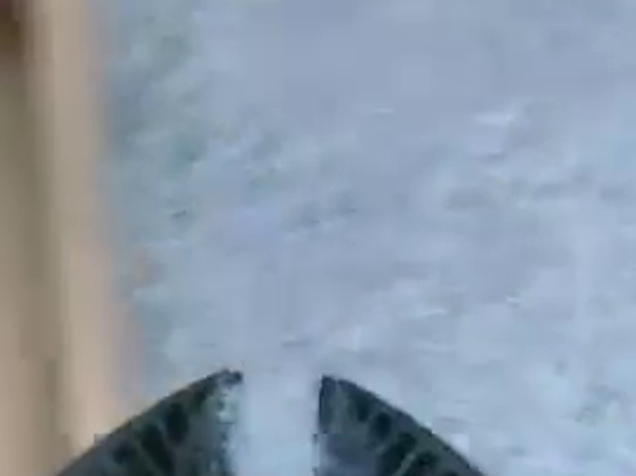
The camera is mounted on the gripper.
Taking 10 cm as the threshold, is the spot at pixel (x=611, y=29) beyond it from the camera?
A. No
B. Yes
B

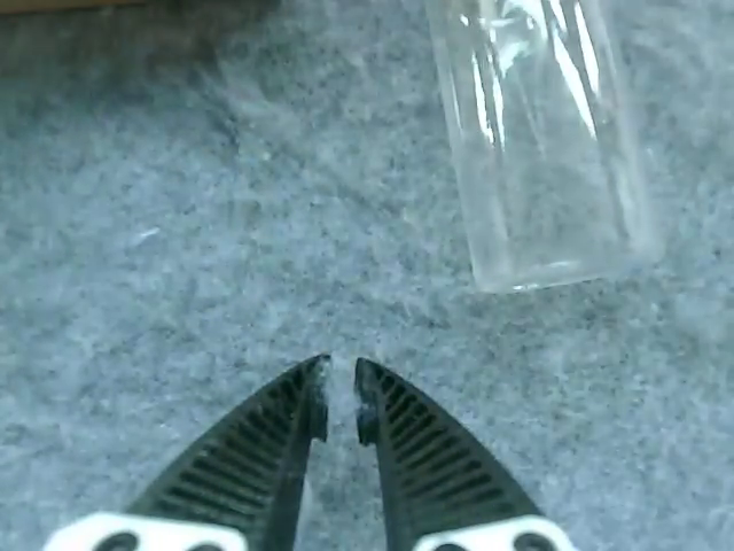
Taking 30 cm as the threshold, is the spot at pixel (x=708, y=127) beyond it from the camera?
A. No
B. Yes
A

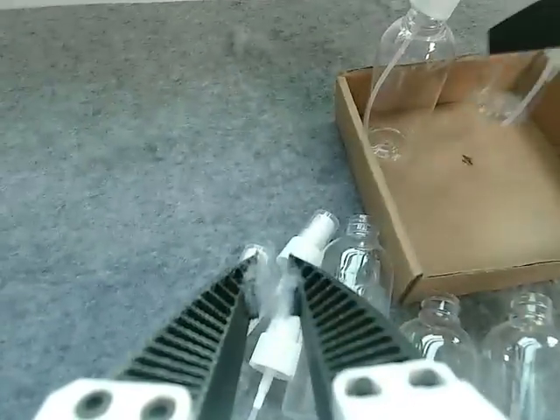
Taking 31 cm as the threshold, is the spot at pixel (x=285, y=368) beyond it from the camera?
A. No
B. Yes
A

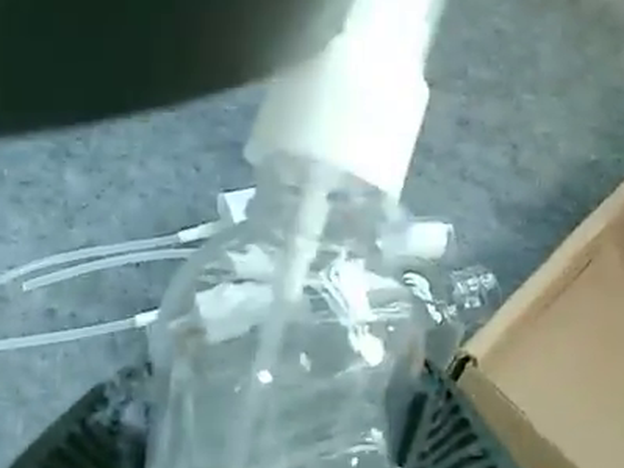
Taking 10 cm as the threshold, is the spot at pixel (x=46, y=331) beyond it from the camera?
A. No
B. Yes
B

